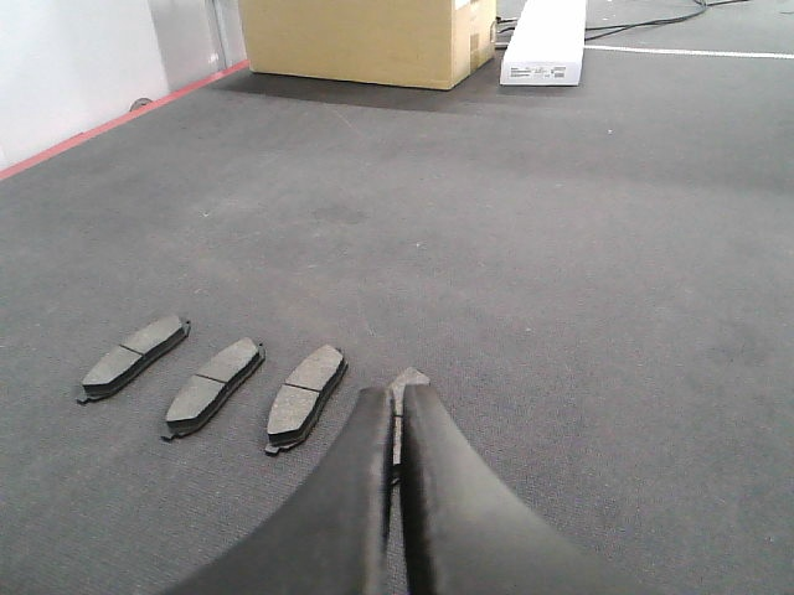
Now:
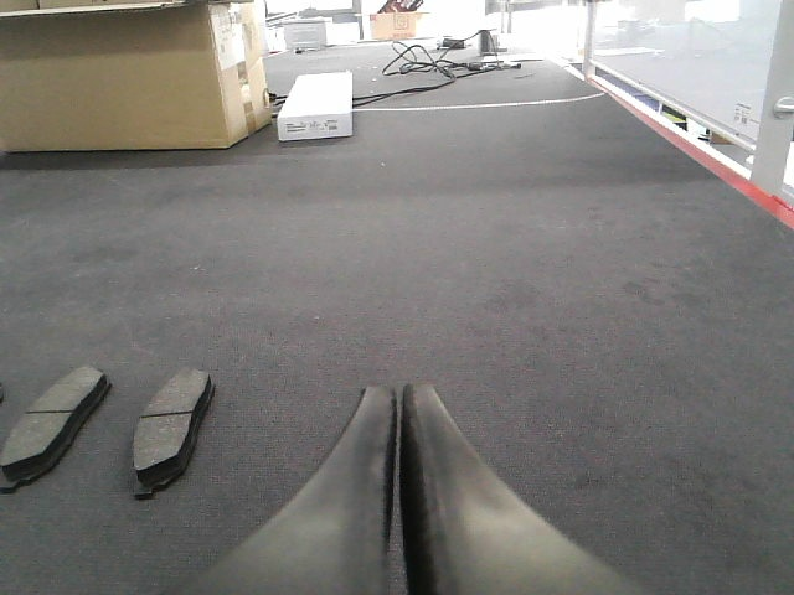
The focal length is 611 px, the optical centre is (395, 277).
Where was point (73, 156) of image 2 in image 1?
[309, 84]
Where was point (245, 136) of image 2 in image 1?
[466, 76]
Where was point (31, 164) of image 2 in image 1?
[274, 88]
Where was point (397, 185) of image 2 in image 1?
[624, 165]
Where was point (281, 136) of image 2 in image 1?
[503, 80]
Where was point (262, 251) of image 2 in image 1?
[479, 234]
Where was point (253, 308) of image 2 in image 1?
[469, 304]
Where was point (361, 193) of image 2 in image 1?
[583, 172]
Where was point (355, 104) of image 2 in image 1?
[587, 38]
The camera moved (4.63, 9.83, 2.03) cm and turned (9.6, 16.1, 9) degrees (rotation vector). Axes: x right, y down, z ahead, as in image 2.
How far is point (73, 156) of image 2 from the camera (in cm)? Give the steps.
In image 1: (309, 84)
Lens distortion: small
Without the rotation = (309, 84) rotated by (-9.6, -16.1, -9) degrees = (105, 210)
Parallax in y = 210 - 156 = 54 px
Pixels from centre = 210 - 277 = -67 px
Depth = (focal length * move down - pixels from centre * move ahead) / parallax = (611 * 9.83 - (-67) * 2.03) / 54 = (6006.13 - (-136.01)) / 54 = 6142.14 / 54 = 113.7 cm
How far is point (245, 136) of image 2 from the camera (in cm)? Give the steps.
In image 1: (466, 76)
Lens distortion: small
Without the rotation = (466, 76) rotated by (-9.6, -16.1, -9) degrees = (270, 188)
Parallax in y = 188 - 136 = 52 px
Pixels from centre = 188 - 277 = -89 px
Depth = (focal length * move down - pixels from centre * move ahead) / parallax = (611 * 9.83 - (-89) * 2.03) / 52 = (6006.13 - (-180.67)) / 52 = 6186.8 / 52 = 119.0 cm
